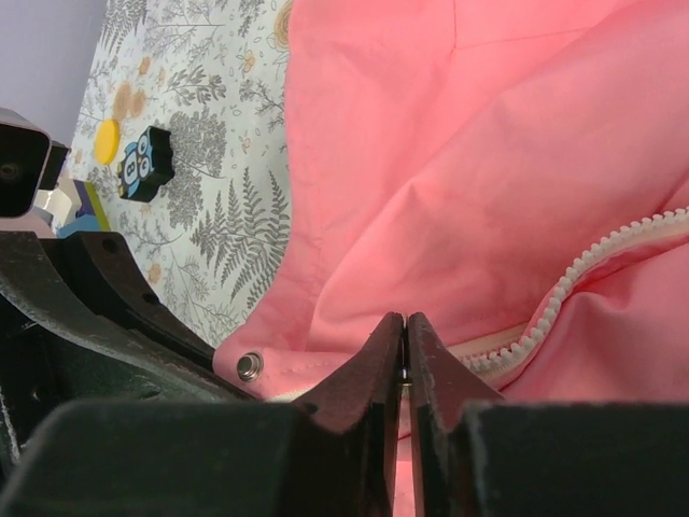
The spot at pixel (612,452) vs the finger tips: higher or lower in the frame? lower
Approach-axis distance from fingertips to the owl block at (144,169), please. 24.3 centimeters
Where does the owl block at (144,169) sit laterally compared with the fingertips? 23.1 centimeters to the left
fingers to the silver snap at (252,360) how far 6.2 centimeters
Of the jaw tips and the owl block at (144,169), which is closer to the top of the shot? the owl block at (144,169)
